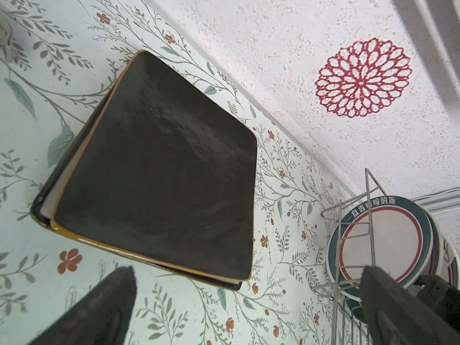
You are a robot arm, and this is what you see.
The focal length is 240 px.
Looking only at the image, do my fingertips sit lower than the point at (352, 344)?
Nope.
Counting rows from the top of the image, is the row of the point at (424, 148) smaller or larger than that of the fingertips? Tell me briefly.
The row number is smaller for the point at (424, 148).
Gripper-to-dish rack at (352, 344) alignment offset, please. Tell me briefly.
Shift 16.4 centimeters to the right and 34.2 centimeters down.
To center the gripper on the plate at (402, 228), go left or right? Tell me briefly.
Right, I think.
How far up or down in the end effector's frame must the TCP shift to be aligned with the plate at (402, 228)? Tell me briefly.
Shift 18.8 centimeters down.
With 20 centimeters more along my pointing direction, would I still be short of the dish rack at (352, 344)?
Nope.
